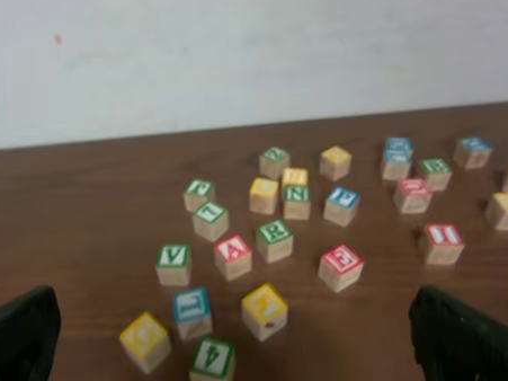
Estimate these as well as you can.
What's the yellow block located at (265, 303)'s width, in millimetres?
30 millimetres, roughly.
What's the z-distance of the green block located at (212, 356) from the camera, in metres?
Roughly 0.291 metres.
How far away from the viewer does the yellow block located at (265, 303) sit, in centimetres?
Around 32.6 centimetres.
